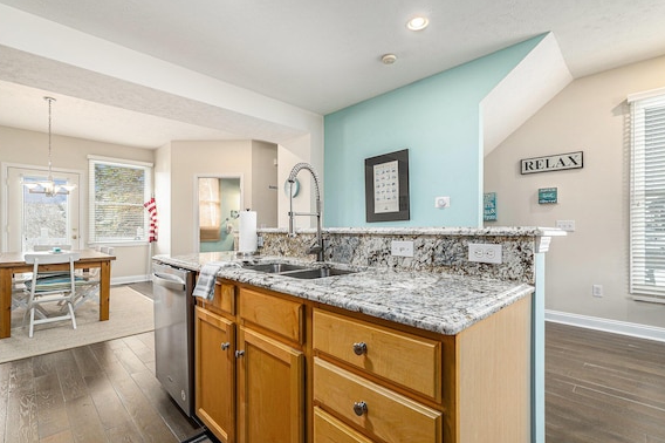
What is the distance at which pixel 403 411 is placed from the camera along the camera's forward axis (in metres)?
0.79

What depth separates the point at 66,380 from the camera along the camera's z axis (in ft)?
7.34

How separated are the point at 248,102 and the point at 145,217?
4.37m

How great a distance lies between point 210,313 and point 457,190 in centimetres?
244

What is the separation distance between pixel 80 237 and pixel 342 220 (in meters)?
5.01

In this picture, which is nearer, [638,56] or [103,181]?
[638,56]

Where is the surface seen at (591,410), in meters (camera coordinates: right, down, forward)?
(1.55, 1.14, 1.96)

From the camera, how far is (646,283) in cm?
324

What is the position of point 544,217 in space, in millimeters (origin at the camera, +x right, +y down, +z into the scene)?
(2509, -45, 3878)

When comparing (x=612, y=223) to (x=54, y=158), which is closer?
(x=612, y=223)

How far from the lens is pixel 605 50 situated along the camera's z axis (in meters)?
3.02

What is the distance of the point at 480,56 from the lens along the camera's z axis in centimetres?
292

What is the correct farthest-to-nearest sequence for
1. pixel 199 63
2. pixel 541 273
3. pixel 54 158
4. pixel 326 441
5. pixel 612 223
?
pixel 54 158
pixel 612 223
pixel 199 63
pixel 541 273
pixel 326 441

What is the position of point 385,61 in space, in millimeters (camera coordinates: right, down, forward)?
(480, -1463, 2953)

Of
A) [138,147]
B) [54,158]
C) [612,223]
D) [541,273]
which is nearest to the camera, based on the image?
[541,273]

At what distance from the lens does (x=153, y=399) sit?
203 centimetres

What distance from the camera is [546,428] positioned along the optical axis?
1.79 m

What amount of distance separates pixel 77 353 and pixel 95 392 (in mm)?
893

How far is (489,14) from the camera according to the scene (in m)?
2.35

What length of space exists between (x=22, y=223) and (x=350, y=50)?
597cm

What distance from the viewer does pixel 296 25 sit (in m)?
2.40

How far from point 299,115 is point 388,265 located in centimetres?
300

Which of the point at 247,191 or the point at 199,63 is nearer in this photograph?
the point at 199,63
